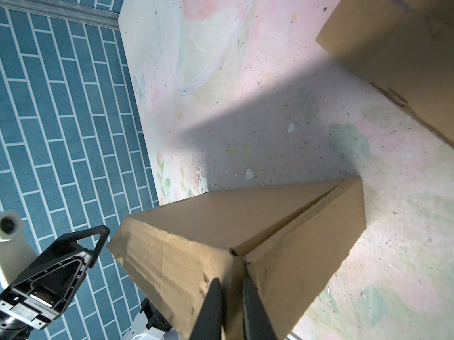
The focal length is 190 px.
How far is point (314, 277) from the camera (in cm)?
12.8
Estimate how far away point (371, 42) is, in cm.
15.7
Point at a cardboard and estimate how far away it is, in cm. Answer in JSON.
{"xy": [285, 233], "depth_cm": 10.9}
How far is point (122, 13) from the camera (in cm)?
56.4
